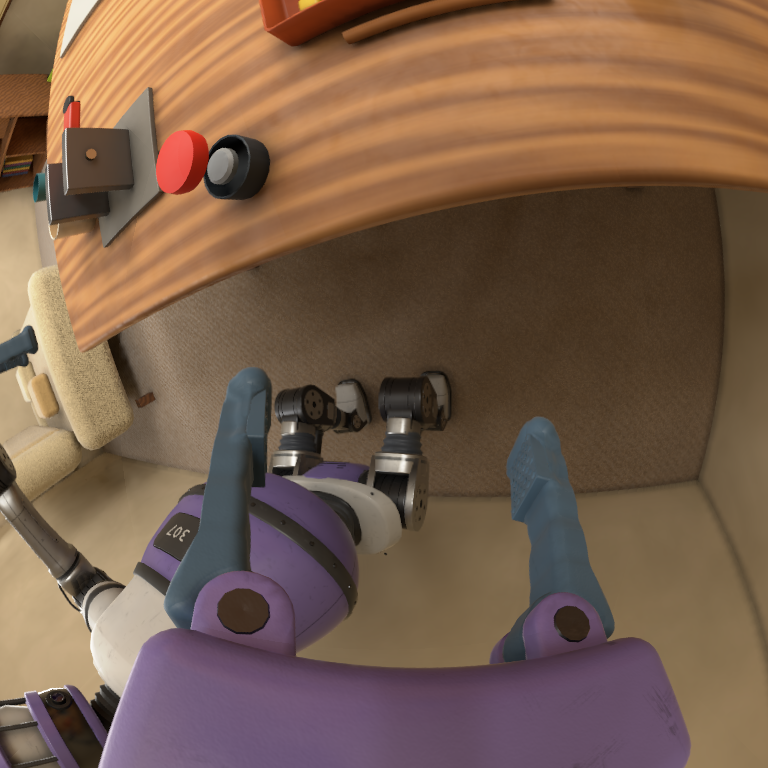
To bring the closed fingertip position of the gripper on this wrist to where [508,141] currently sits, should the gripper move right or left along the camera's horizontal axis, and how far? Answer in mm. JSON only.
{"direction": "right", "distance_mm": 106}

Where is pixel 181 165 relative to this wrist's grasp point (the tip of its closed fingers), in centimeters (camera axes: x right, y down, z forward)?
(-19.6, -22.1, 9.6)

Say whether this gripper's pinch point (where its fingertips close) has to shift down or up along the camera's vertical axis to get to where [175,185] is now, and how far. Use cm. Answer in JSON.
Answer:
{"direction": "up", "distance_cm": 20.7}

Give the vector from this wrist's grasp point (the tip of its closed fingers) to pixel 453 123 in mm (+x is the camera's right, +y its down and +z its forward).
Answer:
(59, -257, 109)

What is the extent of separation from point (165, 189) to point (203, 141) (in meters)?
0.062

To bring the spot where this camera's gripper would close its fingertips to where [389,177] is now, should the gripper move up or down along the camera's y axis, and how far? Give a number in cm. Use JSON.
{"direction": "up", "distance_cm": 21.6}

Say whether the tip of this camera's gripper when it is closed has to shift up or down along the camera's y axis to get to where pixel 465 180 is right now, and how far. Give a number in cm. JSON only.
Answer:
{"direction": "up", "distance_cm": 20.2}

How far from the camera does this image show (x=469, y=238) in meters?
0.949

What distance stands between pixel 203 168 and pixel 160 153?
0.064m

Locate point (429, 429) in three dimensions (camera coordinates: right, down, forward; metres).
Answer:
(0.150, 0.150, 1.101)

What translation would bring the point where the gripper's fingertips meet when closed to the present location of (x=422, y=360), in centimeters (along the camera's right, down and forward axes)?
(12.8, -9.7, 103.3)

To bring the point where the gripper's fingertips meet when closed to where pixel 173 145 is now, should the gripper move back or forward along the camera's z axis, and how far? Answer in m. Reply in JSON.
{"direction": "forward", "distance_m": 0.089}

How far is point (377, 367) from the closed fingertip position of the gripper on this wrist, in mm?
1109

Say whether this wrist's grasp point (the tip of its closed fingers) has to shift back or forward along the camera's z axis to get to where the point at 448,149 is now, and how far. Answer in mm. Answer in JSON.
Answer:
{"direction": "forward", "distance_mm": 122}

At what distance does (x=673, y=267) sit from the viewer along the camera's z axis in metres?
0.731

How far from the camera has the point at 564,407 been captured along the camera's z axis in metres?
1.045

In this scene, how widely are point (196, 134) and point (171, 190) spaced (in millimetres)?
61

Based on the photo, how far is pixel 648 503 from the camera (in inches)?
37.27

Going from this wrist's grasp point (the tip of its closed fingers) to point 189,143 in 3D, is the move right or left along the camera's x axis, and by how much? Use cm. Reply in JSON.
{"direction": "left", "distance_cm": 18.6}

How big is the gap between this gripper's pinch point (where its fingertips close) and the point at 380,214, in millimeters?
254
